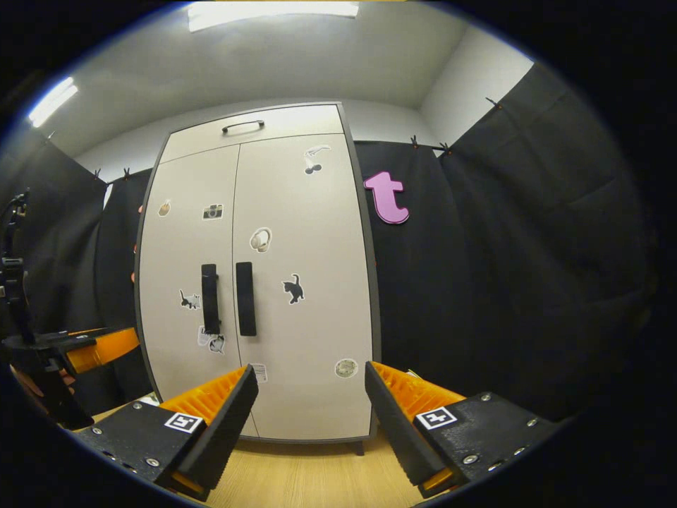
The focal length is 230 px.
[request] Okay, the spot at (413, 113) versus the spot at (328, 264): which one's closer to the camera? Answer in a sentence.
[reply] Pretty sure it's the spot at (328, 264).
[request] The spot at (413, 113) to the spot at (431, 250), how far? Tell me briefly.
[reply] Approximately 181.8 centimetres.
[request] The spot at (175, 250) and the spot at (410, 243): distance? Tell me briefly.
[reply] Around 87.8 centimetres, point to point.
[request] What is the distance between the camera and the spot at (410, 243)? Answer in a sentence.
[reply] I'd estimate 96.0 centimetres.
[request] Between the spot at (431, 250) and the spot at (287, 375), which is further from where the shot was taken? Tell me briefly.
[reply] Looks like the spot at (431, 250).
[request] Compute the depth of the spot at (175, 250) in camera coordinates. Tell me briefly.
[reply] Approximately 38.4 centimetres.
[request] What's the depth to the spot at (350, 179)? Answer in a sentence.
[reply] The depth is 45.0 centimetres.
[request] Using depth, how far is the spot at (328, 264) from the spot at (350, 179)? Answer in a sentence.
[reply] I'd say 20.9 centimetres.
